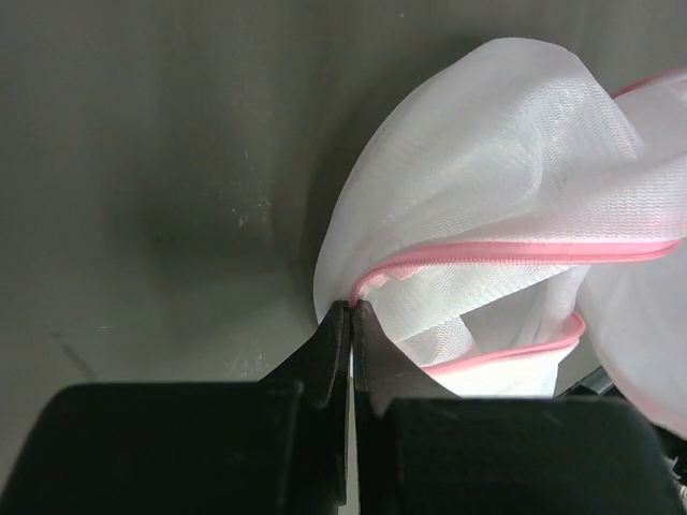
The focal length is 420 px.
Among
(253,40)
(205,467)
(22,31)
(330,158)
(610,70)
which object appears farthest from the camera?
(610,70)

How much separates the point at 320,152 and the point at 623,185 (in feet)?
0.300

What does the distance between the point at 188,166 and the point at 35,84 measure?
0.124 ft

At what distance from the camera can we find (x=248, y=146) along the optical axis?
0.417 feet

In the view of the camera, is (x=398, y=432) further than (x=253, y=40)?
No

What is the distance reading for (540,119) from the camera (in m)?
0.124

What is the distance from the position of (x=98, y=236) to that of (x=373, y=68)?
10.1 centimetres

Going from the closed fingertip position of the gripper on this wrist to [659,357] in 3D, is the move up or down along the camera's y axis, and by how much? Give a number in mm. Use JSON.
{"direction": "down", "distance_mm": 20}

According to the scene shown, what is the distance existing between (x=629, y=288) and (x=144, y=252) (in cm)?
17.6

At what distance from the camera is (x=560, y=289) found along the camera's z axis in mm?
171

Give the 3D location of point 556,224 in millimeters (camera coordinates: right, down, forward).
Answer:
(58, -9, 117)

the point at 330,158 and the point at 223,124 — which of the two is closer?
the point at 223,124

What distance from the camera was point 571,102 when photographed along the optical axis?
12.2 cm

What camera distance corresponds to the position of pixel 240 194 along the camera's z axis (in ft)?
0.429

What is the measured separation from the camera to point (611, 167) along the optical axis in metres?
0.119

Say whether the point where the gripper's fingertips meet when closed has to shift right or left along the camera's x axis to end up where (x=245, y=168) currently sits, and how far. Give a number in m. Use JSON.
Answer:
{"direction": "left", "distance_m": 0.033}

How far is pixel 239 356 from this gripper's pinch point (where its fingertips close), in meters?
0.044

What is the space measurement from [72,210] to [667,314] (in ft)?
0.656

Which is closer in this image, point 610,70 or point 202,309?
point 202,309

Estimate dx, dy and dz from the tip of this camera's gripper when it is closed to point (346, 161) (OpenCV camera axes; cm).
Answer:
(-0.2, -5.4, 0.1)

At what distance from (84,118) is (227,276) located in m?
0.060

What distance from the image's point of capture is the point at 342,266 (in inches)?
5.49

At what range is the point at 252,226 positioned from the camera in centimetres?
13.7

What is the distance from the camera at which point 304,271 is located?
0.156 m

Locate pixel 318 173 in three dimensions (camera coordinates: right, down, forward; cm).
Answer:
(-1.1, -2.9, 14.5)

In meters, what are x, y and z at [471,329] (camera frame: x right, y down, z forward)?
(0.053, 0.031, 0.179)

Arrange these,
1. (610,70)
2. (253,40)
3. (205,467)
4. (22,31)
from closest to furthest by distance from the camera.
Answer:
1. (205,467)
2. (22,31)
3. (253,40)
4. (610,70)
